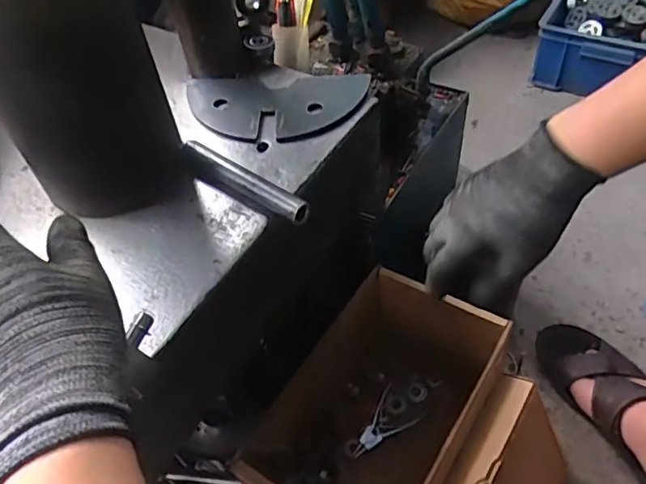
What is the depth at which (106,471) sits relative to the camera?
0.231 meters

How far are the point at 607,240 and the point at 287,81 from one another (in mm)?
717

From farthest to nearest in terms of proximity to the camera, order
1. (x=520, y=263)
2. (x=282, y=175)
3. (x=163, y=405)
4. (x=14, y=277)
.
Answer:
(x=163, y=405) → (x=282, y=175) → (x=520, y=263) → (x=14, y=277)

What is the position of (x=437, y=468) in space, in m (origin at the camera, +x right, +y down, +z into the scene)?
(0.120, 0.238, 0.592)

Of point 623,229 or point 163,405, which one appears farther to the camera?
point 623,229

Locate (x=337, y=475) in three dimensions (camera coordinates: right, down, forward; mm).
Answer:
(19, 311, 751)

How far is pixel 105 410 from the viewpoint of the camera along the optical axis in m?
0.254

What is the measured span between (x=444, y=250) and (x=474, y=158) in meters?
0.770

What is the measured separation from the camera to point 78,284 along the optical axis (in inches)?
11.45

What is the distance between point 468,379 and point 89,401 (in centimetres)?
66.6

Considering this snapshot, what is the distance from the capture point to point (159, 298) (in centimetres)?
44.2

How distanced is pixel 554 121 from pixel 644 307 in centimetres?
63.4

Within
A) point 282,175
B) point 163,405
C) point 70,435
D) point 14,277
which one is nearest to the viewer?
point 70,435

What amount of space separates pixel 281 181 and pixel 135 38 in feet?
0.550

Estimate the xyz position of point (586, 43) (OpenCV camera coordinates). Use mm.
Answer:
(547, -413, 1172)

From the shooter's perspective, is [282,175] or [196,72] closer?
[282,175]

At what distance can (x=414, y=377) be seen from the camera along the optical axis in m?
0.818

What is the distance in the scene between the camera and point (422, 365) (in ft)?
2.719

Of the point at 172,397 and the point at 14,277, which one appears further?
the point at 172,397

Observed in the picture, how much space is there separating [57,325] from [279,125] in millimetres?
335

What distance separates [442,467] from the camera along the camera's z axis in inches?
23.38

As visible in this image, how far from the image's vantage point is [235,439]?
30.14 inches

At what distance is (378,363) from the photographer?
82.2 centimetres
